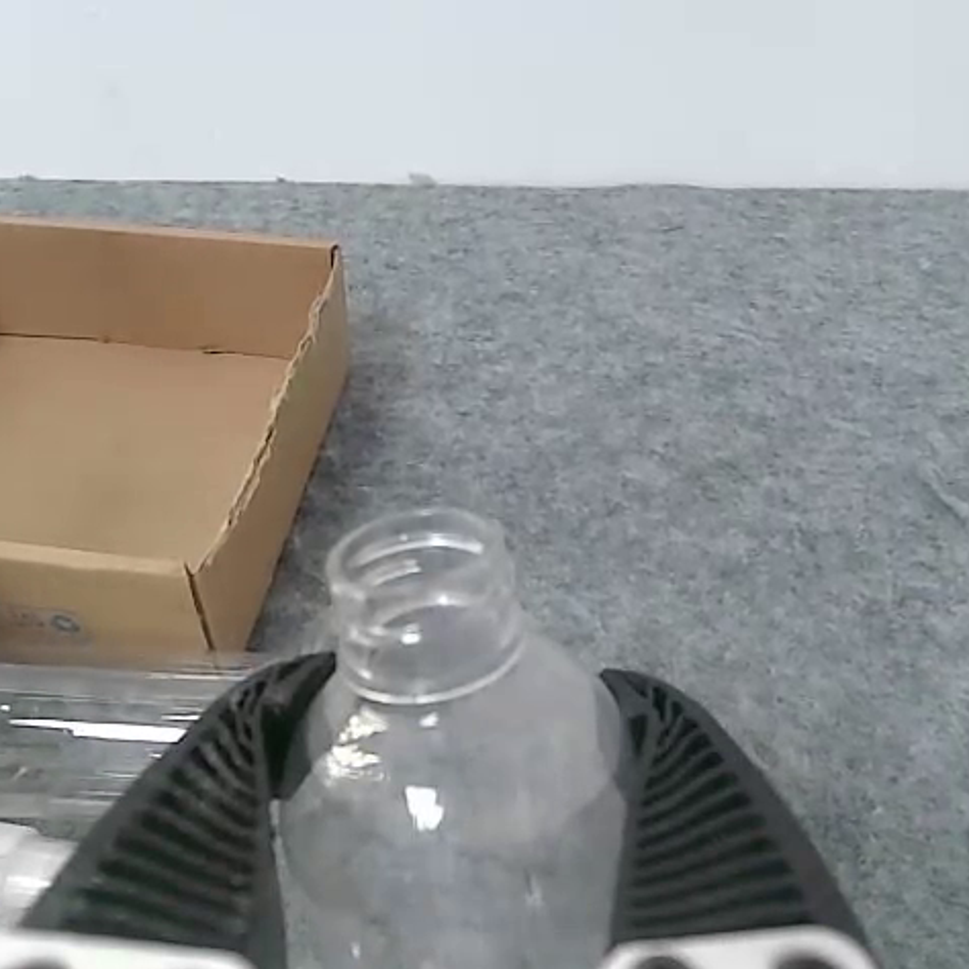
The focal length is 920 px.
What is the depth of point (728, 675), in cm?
26.7
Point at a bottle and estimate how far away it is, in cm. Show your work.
Location: (454, 806)
Edges: (295, 745), (624, 745)
Apparent size = 624 - 295 = 329 px
Real size: about 4.0 cm
Distance = focal length * real size / apparent size = 920 * 4.0 / 329 = 11.2 cm
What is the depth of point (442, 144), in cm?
45.5
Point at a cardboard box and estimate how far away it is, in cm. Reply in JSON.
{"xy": [82, 420], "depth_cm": 34.4}
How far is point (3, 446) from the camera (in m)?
0.33
